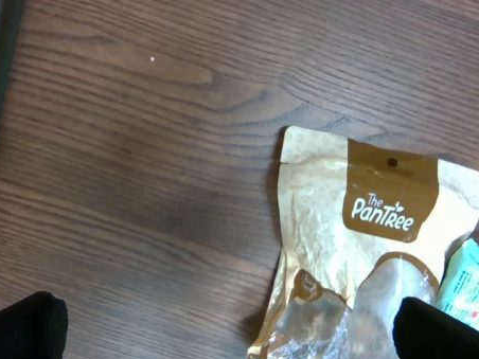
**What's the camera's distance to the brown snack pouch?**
approx. 0.227 m

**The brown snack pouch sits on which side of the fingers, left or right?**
right

